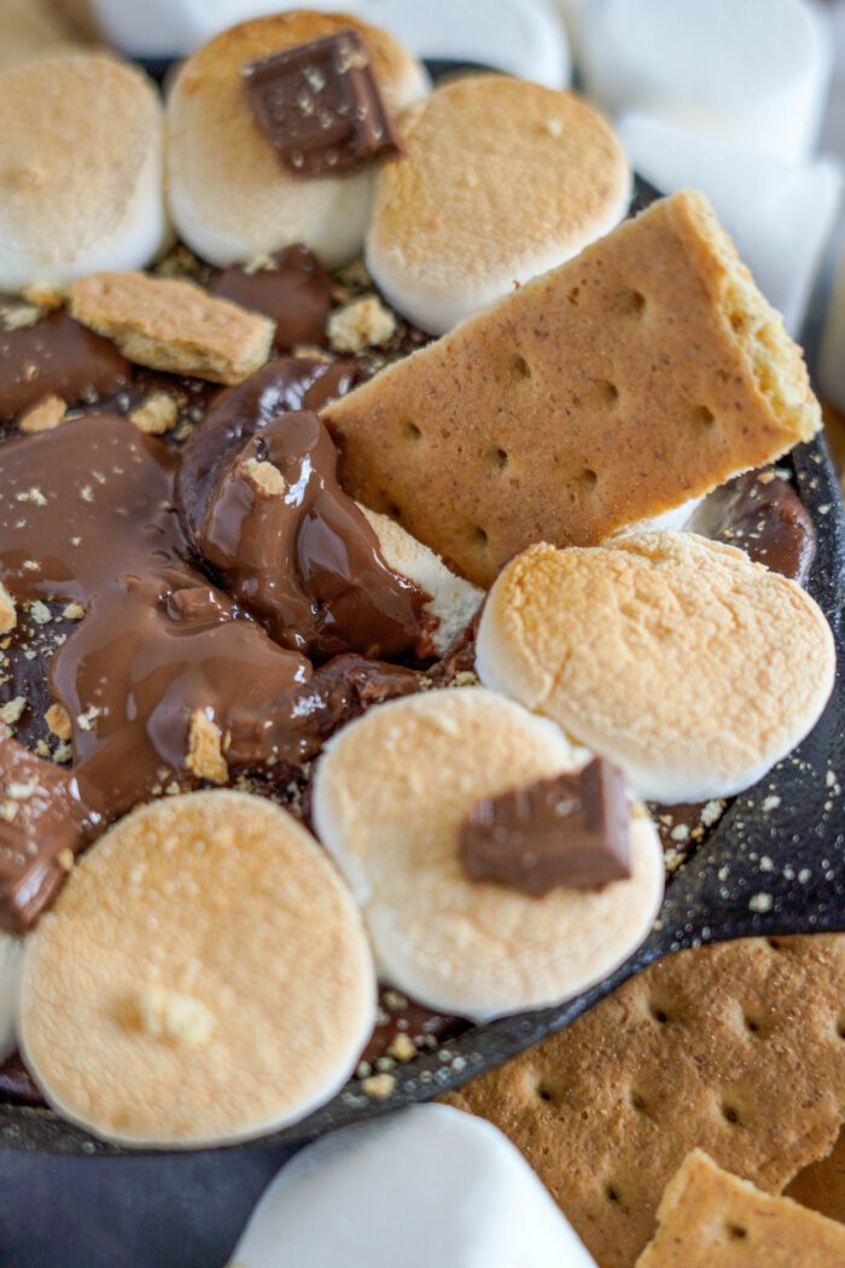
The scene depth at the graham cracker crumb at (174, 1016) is 19.7 cm.
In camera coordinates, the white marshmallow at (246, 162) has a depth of 25.7 cm.
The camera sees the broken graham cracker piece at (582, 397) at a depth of 22.4 cm.
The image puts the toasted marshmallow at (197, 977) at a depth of 20.1 cm.
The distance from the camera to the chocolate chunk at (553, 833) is 19.7 cm.
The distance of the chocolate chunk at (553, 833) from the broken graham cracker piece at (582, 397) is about 5.5 cm.
